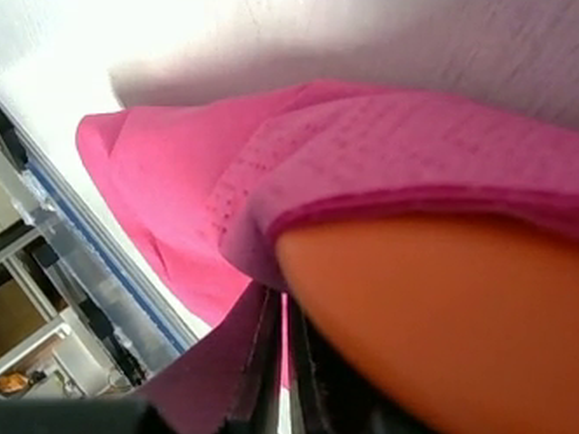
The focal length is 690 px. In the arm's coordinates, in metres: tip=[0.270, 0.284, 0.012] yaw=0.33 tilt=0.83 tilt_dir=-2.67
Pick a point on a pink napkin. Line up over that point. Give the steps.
Pink napkin: pixel (290, 135)
Where the gripper would land: (302, 253)
Offset right in the picture ≈ 0.006 m
Offset up in the picture ≈ 0.056 m
Picture right, in the arm's axes = (cos(yaw), sin(yaw)) = (cos(0.33), sin(0.33)) = (0.946, 0.324)
Picture up, in the arm's axes = (-sin(yaw), cos(yaw)) = (-0.324, 0.946)
Move = offset right · picture right + offset up · picture up = 0.006 · (0.946, 0.324) + 0.056 · (-0.324, 0.946) = (-0.012, 0.055) m
New position = tip + move = (0.270, 0.284) + (-0.012, 0.055) = (0.258, 0.339) m
Distance to move = √((-0.012)² + 0.055²) = 0.056 m
Lined up already (within 0.02 m)? 0.056 ≥ 0.02, so no
